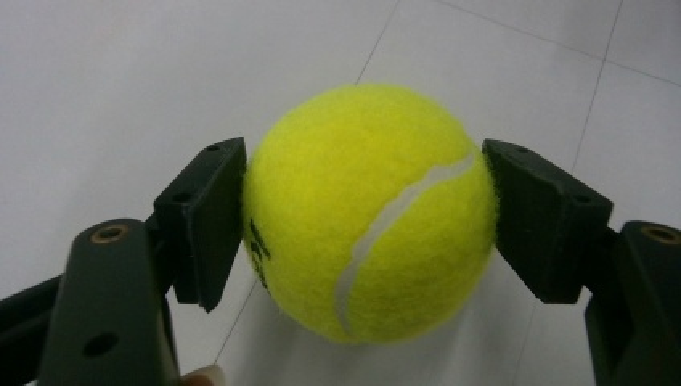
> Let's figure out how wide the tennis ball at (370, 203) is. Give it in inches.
roughly 2.4in
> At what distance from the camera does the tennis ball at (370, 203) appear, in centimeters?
Looks like 6.8cm.
